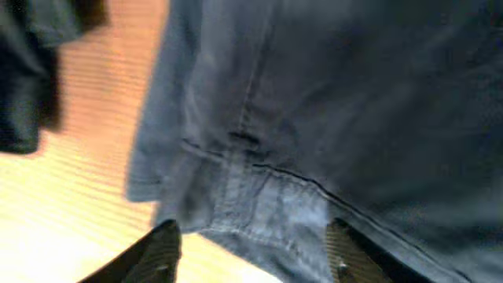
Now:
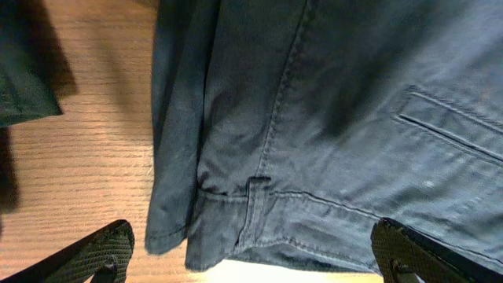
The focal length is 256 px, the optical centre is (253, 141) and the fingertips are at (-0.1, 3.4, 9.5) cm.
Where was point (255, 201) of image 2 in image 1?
[231, 166]
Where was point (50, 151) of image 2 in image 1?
[86, 80]
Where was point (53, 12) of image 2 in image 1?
out of view
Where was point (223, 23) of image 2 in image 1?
out of view
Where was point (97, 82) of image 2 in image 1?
[123, 13]
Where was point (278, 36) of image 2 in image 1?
out of view
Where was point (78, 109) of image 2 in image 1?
[107, 41]
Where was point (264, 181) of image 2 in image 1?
[246, 142]
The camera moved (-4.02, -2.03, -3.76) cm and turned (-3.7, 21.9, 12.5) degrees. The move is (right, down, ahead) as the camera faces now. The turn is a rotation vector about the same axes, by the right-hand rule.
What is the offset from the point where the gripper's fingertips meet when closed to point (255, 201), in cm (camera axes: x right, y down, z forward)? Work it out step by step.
In image 1: (231, 166)
Lens distortion: small
Corrected for the turn = (231, 166) rotated by (3.7, -21.9, -12.5) degrees = (130, 167)
Disparity in x = 130 - 255 = -125 px
Pixels from centre = 130 - 253 = -123 px
Depth = (focal length * move right - pixels from centre * move ahead) / disparity = (256 * (-4.02) - (-123) * (-3.76)) / (-125) = (-1029.12 - 462.48) / (-125) = -1491.6 / (-125) = 11.9 cm
Right of the camera = (x - centre x) * depth / focal length = (255 - 253) * 11.9 / 256 = 0.1 cm
Down from the camera = (y - centre y) * depth / focal length = (201 - 141) * 11.9 / 256 = 2.8 cm
Offset = (right, down, depth) - fingertips = (0.1, 2.8, 11.9) - (-0.1, 3.4, 9.5) = (0.2, -0.6, 2.4) cm
Between the fingers? no
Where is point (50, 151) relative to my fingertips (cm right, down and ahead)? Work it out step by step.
In image 1: (86, 80)
Lens distortion: small
Corrected for the turn = (86, 80) rotated by (3.7, -21.9, -12.5) degrees = (-138, 99)
Disparity in x = -138 - 50 = -188 px
Pixels from centre = -138 - 253 = -391 px
Depth = (focal length * move right - pixels from centre * move ahead) / disparity = (256 * (-4.02) - (-391) * (-3.76)) / (-188) = (-1029.12 - 1470.16) / (-188) = -2499.28 / (-188) = 13.3 cm
Right of the camera ≈ -10.7 cm
Down from the camera ≈ 0.5 cm
Offset = (right, down, depth) - fingertips = (-10.7, 0.5, 13.3) - (-0.1, 3.4, 9.5) = (-10.6, -2.9, 3.8) cm
Between the fingers? no
